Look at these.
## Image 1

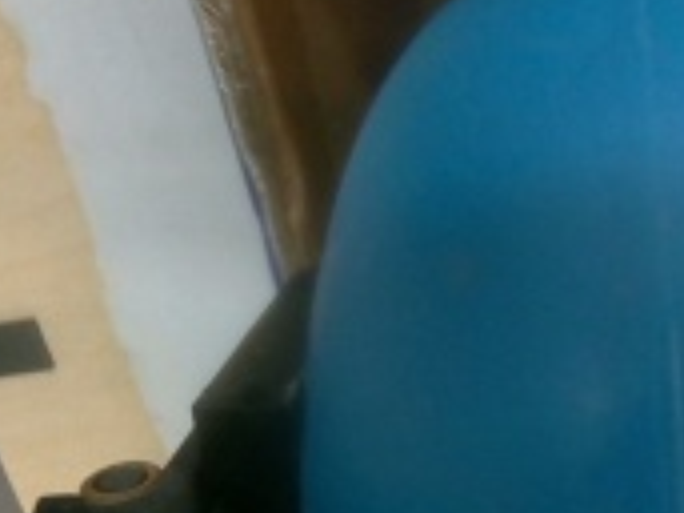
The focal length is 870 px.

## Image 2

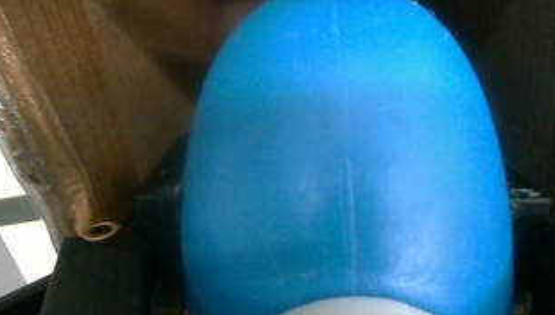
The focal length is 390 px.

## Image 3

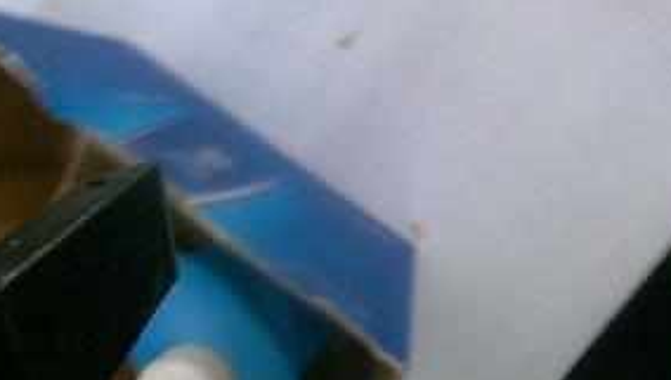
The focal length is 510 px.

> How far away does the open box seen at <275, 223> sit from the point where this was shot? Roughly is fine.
236 millimeters
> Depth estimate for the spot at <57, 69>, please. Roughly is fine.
230 millimeters
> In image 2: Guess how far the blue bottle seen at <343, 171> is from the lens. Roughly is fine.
64 millimeters
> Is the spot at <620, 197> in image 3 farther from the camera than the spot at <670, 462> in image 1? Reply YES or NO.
YES
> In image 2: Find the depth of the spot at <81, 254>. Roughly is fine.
68 millimeters
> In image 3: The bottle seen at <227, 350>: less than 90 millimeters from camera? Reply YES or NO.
NO
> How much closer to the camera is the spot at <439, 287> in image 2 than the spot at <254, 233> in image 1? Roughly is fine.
243 millimeters
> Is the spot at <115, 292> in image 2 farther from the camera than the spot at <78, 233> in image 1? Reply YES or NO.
NO
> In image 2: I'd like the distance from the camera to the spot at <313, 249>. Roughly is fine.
63 millimeters
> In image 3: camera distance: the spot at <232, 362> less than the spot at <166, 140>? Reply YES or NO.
YES
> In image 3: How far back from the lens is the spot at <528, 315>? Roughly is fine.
354 millimeters
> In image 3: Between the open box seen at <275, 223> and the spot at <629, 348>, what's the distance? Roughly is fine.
401 millimeters
